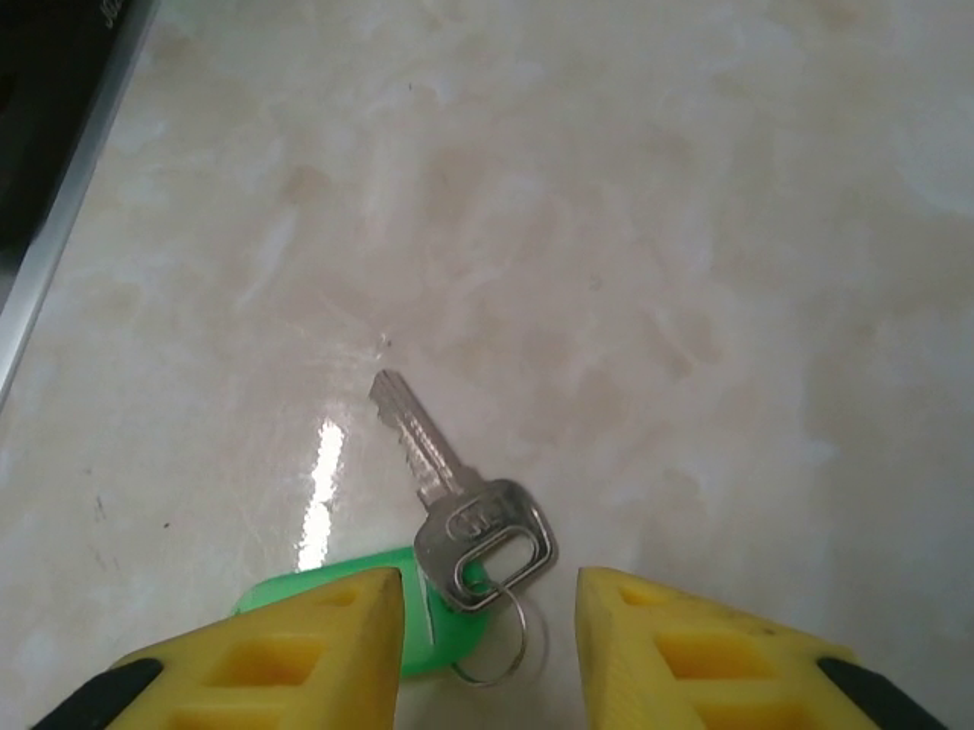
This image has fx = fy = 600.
In image terms, the vertical direction the green plastic tag at (431, 636) must move to reach the silver key at (474, 525) is up.
The correct sideways move for the gripper to line up with the green plastic tag at (431, 636) is to the left.
